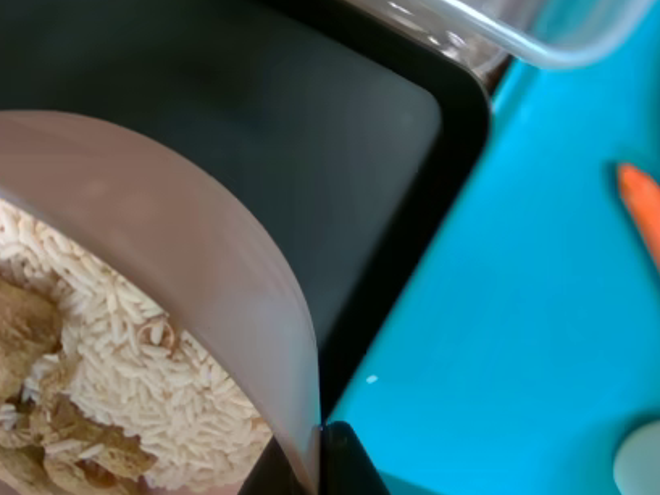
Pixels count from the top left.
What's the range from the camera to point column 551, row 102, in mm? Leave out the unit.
244
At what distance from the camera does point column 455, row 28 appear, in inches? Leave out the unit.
8.9
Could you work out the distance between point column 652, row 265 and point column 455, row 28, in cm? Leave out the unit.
15.8
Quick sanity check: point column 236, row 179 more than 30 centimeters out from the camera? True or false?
False
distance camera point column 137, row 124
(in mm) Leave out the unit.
239
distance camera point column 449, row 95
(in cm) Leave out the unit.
23.6
